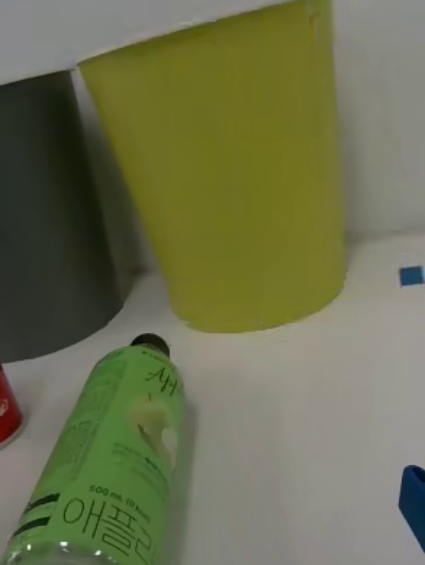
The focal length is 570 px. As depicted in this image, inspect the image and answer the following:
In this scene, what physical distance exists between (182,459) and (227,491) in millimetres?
44

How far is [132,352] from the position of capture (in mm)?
339

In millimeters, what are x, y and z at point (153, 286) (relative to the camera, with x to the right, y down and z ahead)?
(-65, 5, 624)

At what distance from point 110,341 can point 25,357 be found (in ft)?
0.27

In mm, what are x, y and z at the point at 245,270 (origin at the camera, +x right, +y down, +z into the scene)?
(25, -9, 445)

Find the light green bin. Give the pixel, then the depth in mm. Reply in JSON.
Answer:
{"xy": [228, 162], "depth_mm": 406}

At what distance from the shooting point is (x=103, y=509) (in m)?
0.22

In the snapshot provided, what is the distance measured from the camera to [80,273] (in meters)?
0.52

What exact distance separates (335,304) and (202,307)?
0.11 metres

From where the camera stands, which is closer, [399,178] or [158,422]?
[158,422]

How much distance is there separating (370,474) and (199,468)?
9.6 centimetres

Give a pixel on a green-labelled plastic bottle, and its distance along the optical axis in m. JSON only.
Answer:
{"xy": [110, 500], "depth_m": 0.227}

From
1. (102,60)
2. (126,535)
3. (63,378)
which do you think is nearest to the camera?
(126,535)

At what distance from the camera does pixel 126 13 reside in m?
0.56

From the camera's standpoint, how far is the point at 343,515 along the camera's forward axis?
26.9 cm

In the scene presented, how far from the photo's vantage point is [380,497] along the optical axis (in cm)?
27.5

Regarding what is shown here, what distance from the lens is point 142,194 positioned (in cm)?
44.8

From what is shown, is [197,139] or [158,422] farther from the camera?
[197,139]

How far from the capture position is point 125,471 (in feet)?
0.81
